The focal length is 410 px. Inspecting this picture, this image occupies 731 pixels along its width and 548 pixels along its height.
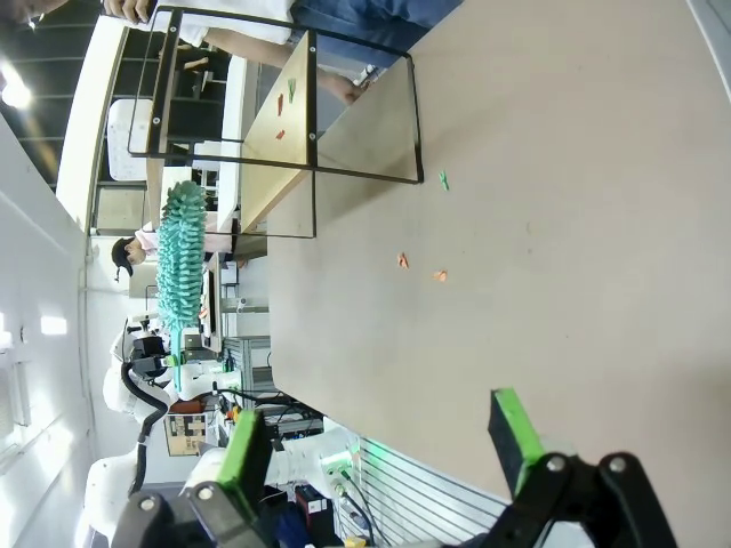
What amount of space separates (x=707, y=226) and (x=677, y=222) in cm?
2.5

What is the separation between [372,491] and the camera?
3.110 feet

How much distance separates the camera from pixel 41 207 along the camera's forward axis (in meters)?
3.118

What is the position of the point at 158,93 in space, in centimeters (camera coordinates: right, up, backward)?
(-21.0, 19.1, -34.7)

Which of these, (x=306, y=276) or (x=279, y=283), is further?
(x=279, y=283)

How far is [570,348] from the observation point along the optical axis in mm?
328

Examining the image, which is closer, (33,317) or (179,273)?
(179,273)

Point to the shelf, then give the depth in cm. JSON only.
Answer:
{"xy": [275, 184], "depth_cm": 56.3}

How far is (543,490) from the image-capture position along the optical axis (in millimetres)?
94

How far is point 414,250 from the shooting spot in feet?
1.799

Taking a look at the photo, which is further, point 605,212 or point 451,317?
point 451,317

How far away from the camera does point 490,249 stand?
420mm

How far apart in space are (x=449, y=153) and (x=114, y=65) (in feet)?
16.779

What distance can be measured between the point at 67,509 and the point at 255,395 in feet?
10.096

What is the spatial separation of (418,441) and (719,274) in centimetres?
43.4

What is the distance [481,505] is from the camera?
23.99 inches

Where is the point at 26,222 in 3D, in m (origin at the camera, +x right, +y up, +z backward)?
(-3.092, 0.550, -2.794)

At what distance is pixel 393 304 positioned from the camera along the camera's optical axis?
23.50 inches
